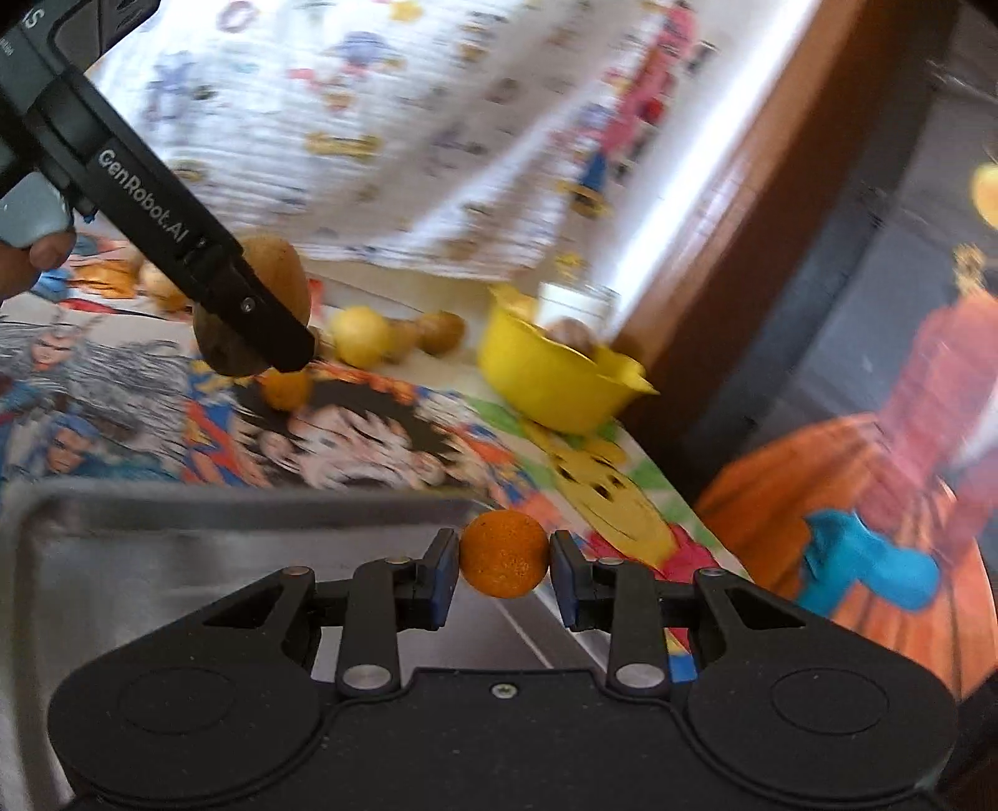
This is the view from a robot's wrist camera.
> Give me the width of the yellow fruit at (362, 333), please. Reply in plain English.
5.3 cm wide.
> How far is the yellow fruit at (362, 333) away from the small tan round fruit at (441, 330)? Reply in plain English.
Roughly 14.2 cm.
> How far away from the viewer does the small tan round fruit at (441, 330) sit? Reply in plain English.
Looks like 51.7 cm.
